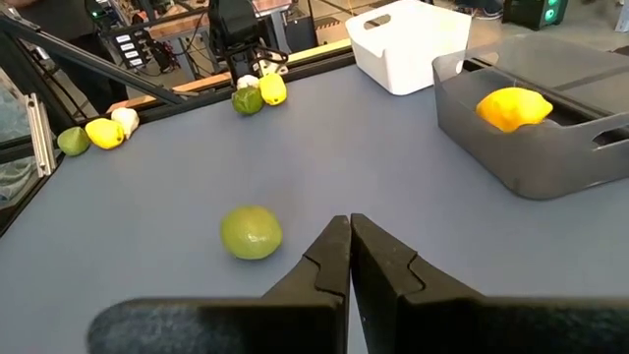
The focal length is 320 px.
Prompt: If the lemon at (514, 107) and the green lime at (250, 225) traded places, would the green lime then be on the right or left of the lemon in the photo?
Response: right

Prompt: If we keep only the pixel columns to the right of the lemon's center, is the green lime's center kept?
Response: no

